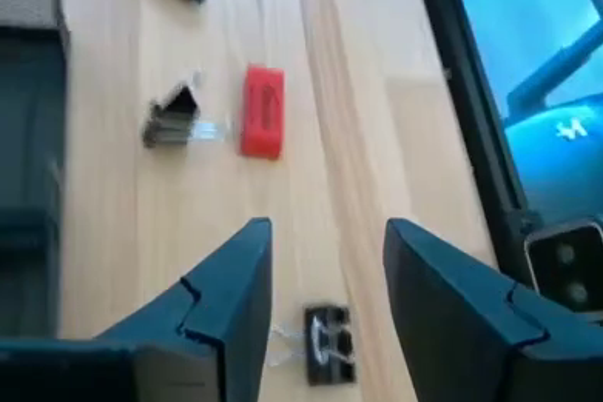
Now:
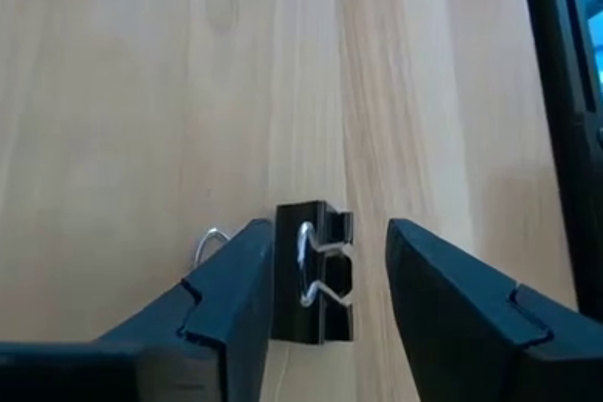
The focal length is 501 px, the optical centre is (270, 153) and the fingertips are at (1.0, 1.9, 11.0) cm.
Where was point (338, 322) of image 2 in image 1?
[346, 372]
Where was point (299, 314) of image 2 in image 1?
[321, 372]
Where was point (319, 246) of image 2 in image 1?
[329, 330]
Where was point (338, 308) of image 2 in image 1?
[346, 365]
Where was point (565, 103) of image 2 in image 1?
[495, 206]
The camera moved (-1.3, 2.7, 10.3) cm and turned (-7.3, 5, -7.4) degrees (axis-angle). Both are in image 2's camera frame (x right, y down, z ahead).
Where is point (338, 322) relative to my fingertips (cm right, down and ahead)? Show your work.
In image 1: (346, 372)
Lens distortion: small
Corrected for the turn = (346, 372) rotated by (7.3, -5, 7.4) degrees = (276, 303)
Shift in x = 276 - 338 = -62 px
Pixels from centre = 276 - 270 = 6 px
Depth = (focal length * move right - pixels from centre * move ahead) / shift = (501 * (-1.3) - 6 * 10.3) / (-62) = (-651.3 - 61.8) / (-62) = -713.1 / (-62) = 11.5 cm
Right of the camera = (x - centre x) * depth / focal length = (338 - 270) * 11.5 / 501 = 1.6 cm
Down from the camera = (y - centre y) * depth / focal length = (322 - 153) * 11.5 / 501 = 3.9 cm
From the fingertips = (right, down, depth) - fingertips = (1.6, 3.9, 11.5) - (1.0, 1.9, 11.0) = (0.6, 2.0, 0.5) cm
Would closing now pinch that exact spot? no
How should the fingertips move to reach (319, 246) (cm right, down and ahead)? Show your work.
In image 1: (329, 330)
Lens distortion: small
Corrected for the turn = (329, 330) rotated by (7.3, -5, 7.4) degrees = (265, 263)
Shift in x = 265 - 319 = -54 px
Pixels from centre = 265 - 270 = -5 px
Depth = (focal length * move right - pixels from centre * move ahead) / shift = (501 * (-1.3) - (-5) * 10.3) / (-54) = (-651.3 - (-51.5)) / (-54) = -599.8 / (-54) = 11.1 cm
Right of the camera = (x - centre x) * depth / focal length = (319 - 270) * 11.1 / 501 = 1.1 cm
Down from the camera = (y - centre y) * depth / focal length = (246 - 153) * 11.1 / 501 = 2.1 cm
From the fingertips = (right, down, depth) - fingertips = (1.1, 2.1, 11.1) - (1.0, 1.9, 11.0) = (0.1, 0.2, 0.1) cm
Would closing now pinch that exact spot? yes
